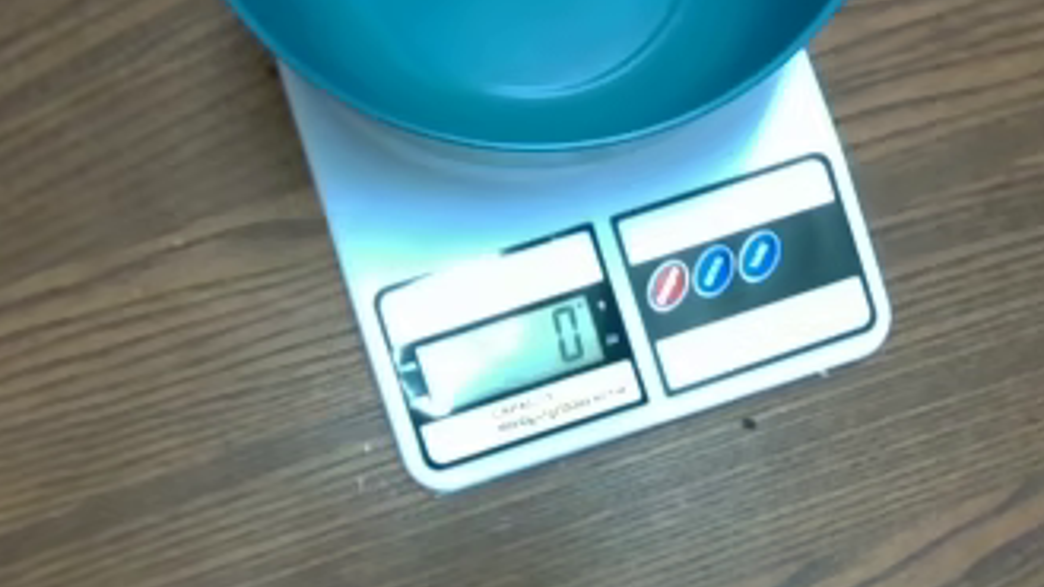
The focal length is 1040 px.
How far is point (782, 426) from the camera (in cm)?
31.9
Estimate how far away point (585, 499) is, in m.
0.32
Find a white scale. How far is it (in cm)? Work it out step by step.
Pixel: (610, 287)
Edges: (349, 288), (838, 139)
Size in the image = √((838 - 349)² + (288 - 139)²) = 511 px
Actual size ≈ 15.1 cm
Depth = focal length × actual size / size in the image = 1040 × 15.1 / 511 = 30.7 cm
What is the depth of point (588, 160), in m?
0.30
